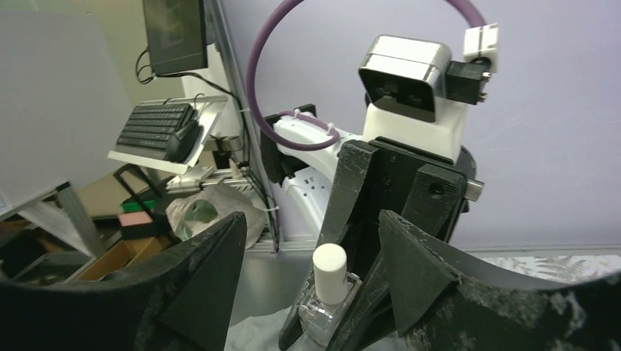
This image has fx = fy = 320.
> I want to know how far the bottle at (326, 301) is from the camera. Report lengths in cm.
15.6 centimetres
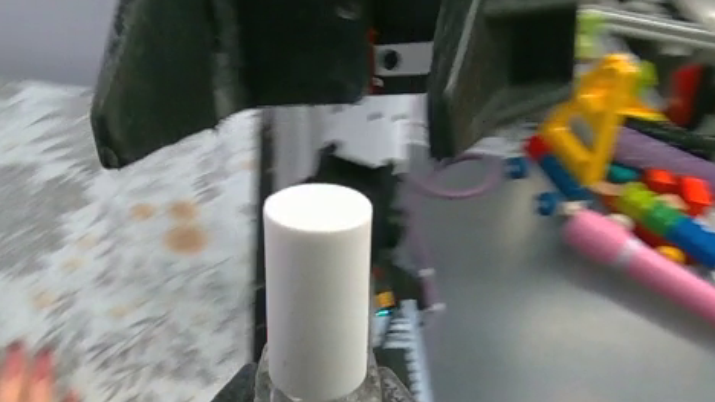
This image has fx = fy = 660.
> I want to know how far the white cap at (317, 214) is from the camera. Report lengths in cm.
9.2 centimetres
